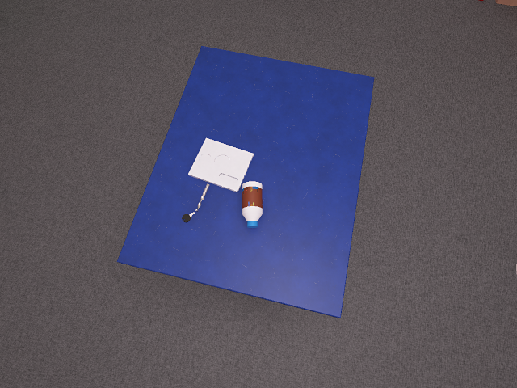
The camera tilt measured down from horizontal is 69°.
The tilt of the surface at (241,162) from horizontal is 0°.
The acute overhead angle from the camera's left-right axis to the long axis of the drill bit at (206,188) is 71°.
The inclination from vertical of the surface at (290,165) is 90°.
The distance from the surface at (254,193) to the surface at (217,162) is 18 centimeters.
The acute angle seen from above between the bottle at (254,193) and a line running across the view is 89°.
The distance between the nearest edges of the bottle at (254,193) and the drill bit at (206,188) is 10 centimeters.
